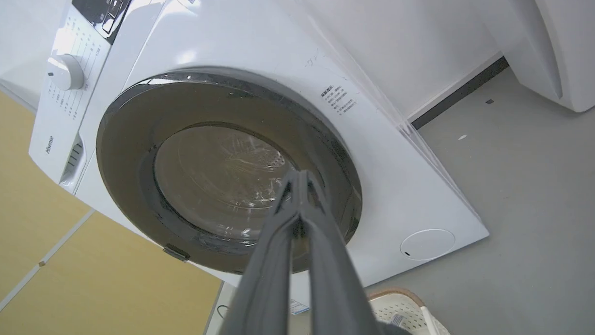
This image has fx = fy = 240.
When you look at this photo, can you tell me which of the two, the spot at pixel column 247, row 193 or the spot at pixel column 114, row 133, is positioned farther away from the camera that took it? I think the spot at pixel column 247, row 193.
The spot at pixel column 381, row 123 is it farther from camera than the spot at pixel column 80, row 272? No
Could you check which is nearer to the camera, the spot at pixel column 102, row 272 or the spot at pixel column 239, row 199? The spot at pixel column 239, row 199, I think.
